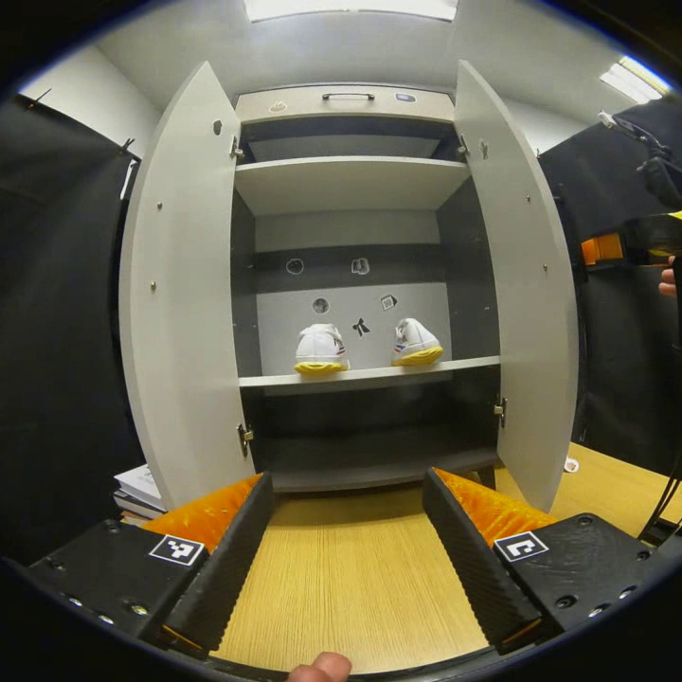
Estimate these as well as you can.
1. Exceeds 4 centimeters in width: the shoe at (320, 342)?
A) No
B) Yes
B
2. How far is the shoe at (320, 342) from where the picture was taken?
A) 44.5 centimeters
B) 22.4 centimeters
A
